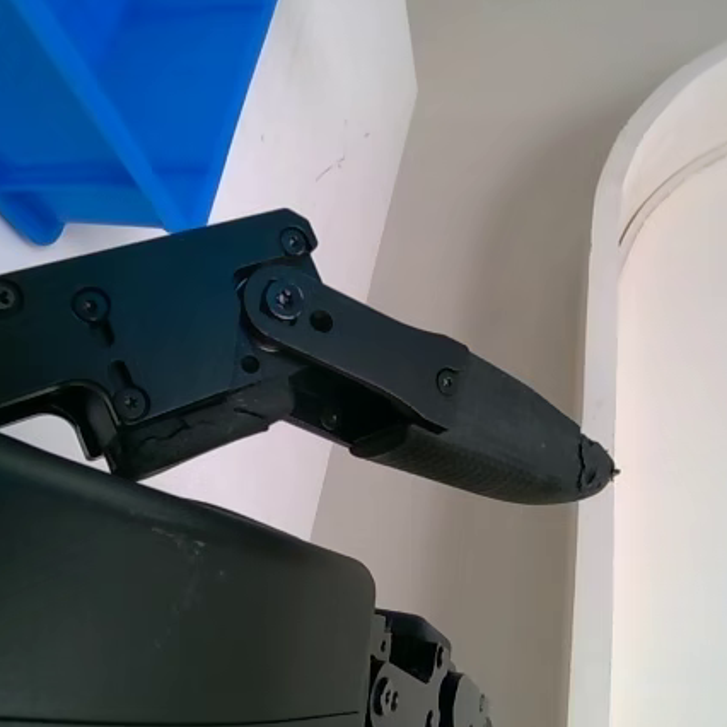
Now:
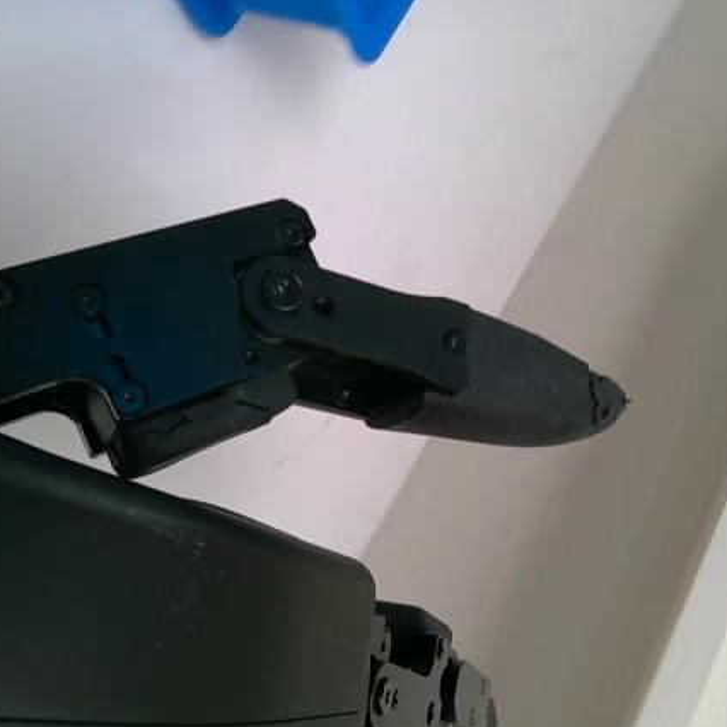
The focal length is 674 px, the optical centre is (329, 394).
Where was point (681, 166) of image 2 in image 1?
[473, 238]
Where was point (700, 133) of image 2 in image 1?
[479, 209]
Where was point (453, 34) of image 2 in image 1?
[262, 184]
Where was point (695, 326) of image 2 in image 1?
[526, 369]
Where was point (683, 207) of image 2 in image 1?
[485, 271]
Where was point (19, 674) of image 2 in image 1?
on the gripper
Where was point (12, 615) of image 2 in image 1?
on the gripper
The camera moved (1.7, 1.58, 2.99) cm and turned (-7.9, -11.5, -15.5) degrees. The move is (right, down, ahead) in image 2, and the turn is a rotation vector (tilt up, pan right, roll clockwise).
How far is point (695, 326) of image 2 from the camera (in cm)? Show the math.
Same point in image 1: (526, 369)
Lens distortion: small
With the camera's turn undone = (526, 369) rotated by (7.9, 11.5, 15.5) degrees = (698, 348)
Parallax in y = 348 - 326 = 22 px
Pixels from centre = 348 - 394 = -46 px
Depth = (focal length * move down - pixels from centre * move ahead) / parallax = (674 * 1.58 - (-46) * 2.99) / 22 = (1064.92 - (-137.54)) / 22 = 1202.46 / 22 = 54.7 cm
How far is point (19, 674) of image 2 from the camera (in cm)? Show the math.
Same point in image 1: it moves with the camera, so can't triangulate
Depth: about 5.6 cm
